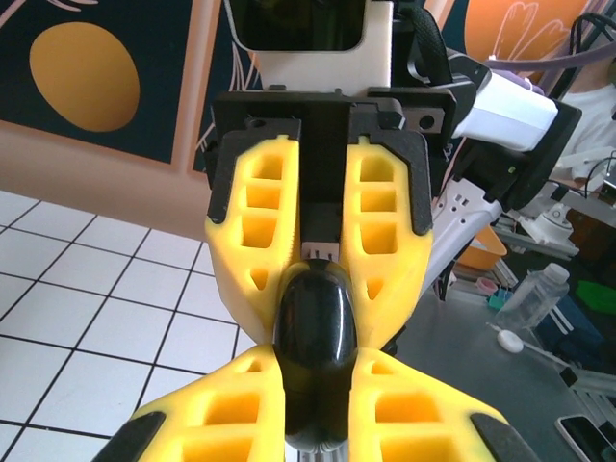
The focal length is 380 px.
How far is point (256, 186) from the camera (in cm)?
11.7
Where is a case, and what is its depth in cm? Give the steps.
Location: (317, 332)
Edge pixels: (277, 358), (357, 353)
Size in pixels = √((357 − 277)² + (358 − 353)²) = 80 px
Physical size ≈ 1.8 cm
Depth = focal length × physical size / size in pixels = 380 × 1.8 / 80 = 8.6 cm
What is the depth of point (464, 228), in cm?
45.3
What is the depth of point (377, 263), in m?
0.104
